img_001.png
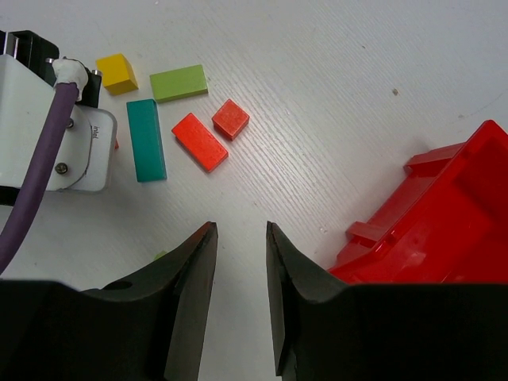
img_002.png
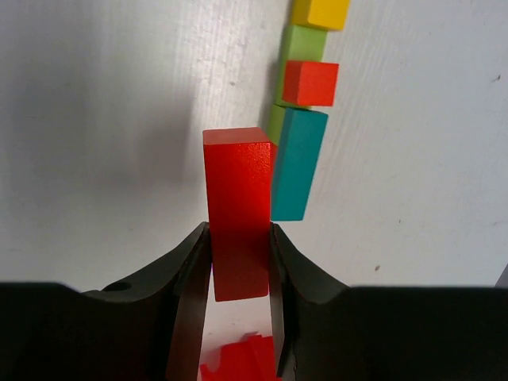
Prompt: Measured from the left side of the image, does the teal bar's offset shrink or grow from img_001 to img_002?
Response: grow

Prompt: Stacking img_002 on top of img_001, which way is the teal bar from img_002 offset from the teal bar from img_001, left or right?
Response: right

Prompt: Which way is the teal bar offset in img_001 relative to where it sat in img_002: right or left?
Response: left

